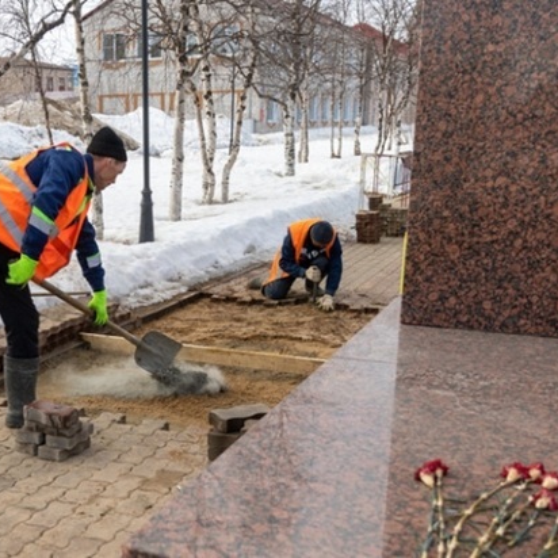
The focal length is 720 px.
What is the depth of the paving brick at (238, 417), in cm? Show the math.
Opposite edges: (208, 420), (268, 410)
True size ~ 31.7 cm
Apparent size = sqrt((268 - 208)**2 + (420 - 410)**2) = 61 px
Distance = focal length * true size / apparent size = 720 * 31.7 / 61 = 374.2 cm
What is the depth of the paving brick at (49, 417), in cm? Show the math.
Opposite edges: (24, 414), (80, 422)
True size ~ 30.0 cm
Apparent size = sqrt((80 - 24)**2 + (422 - 414)**2) = 57 px
Distance = focal length * true size / apparent size = 720 * 30.0 / 57 = 378.9 cm
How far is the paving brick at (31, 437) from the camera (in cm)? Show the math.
Opposite edges: (15, 435), (44, 437)
True size ~ 15.7 cm
Apparent size = sqrt((44 - 15)**2 + (437 - 435)**2) = 29 px
Distance = focal length * true size / apparent size = 720 * 15.7 / 29 = 389.8 cm
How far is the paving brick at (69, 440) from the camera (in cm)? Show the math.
Opposite edges: (44, 444), (92, 425)
True size ~ 27.2 cm
Apparent size = sqrt((92 - 44)**2 + (444 - 425)**2) = 52 px
Distance = focal length * true size / apparent size = 720 * 27.2 / 52 = 376.6 cm
